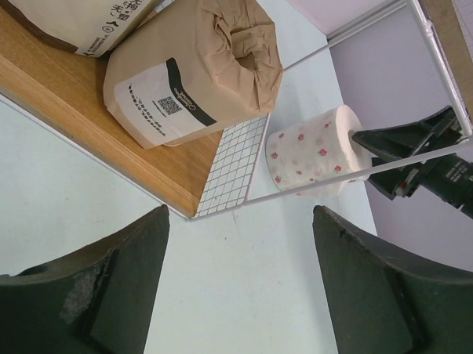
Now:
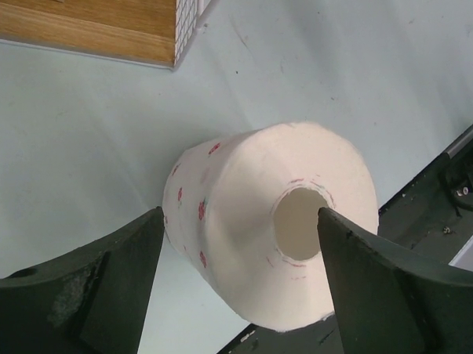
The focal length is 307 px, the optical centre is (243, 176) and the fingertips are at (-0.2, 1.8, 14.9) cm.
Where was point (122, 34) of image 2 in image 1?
[170, 183]
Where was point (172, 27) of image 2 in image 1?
[200, 192]
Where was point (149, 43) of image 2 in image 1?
[184, 196]
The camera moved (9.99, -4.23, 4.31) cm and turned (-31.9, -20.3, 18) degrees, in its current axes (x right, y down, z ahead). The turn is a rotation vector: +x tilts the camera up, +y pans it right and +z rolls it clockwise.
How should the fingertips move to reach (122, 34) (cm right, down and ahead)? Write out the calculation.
In image 1: (170, 183)
Lens distortion: small
With the camera's turn undone = (170, 183) rotated by (31.9, 20.3, -18) degrees = (255, 6)
Shift in x = 255 - 122 = 133 px
Pixels from centre = 255 - 243 = 12 px
Depth = (focal length * move right - pixels from centre * move ahead) / shift = (307 * 9.99 - 12 * 4.31) / 133 = (3066.93 - 51.72) / 133 = 3015.21 / 133 = 22.7 cm
Right of the camera = (x - centre x) * depth / focal length = (122 - 243) * 22.7 / 307 = -8.9 cm
Down from the camera = (y - centre y) * depth / focal length = (34 - 176) * 22.7 / 307 = -10.5 cm
Offset = (right, down, depth) - fingertips = (-8.9, -10.5, 22.7) - (-0.2, 1.8, 14.9) = (-8.7, -12.3, 7.8) cm
Would the fingertips close on that exact spot? no
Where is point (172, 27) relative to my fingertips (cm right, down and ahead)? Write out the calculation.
In image 1: (200, 192)
Lens distortion: small
With the camera's turn undone = (200, 192) rotated by (31.9, 20.3, -18) degrees = (290, 3)
Shift in x = 290 - 172 = 118 px
Pixels from centre = 290 - 243 = 47 px
Depth = (focal length * move right - pixels from centre * move ahead) / shift = (307 * 9.99 - 47 * 4.31) / 118 = (3066.93 - 202.57) / 118 = 2864.36 / 118 = 24.3 cm
Right of the camera = (x - centre x) * depth / focal length = (172 - 243) * 24.3 / 307 = -5.6 cm
Down from the camera = (y - centre y) * depth / focal length = (27 - 176) * 24.3 / 307 = -11.8 cm
Offset = (right, down, depth) - fingertips = (-5.6, -11.8, 24.3) - (-0.2, 1.8, 14.9) = (-5.4, -13.6, 9.4) cm
Would the fingertips close on that exact spot? no
